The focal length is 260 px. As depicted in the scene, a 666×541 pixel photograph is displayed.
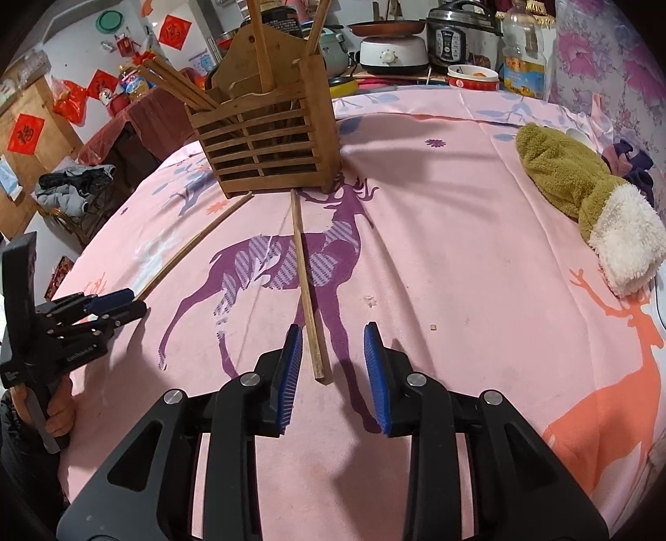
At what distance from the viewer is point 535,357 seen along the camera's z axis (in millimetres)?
108

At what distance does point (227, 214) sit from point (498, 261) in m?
0.268

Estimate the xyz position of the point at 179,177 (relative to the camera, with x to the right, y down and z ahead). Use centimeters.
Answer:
(-30.4, -17.5, 41.6)

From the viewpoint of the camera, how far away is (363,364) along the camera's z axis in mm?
135

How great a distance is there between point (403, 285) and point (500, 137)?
28.9cm

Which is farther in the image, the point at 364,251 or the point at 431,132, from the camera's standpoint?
the point at 431,132

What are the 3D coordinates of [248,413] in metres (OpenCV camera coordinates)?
(-0.026, 0.045, 0.065)

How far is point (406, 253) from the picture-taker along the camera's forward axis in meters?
0.177

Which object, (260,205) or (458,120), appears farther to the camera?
(458,120)

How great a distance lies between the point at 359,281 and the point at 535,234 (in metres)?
0.152

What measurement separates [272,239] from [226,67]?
0.224m

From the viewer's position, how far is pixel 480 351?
4.81 inches

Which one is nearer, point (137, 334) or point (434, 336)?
point (434, 336)

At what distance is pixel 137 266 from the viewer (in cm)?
25.2

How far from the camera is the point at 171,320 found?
0.609ft

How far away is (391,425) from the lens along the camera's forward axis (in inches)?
2.51

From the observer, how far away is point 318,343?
149 mm
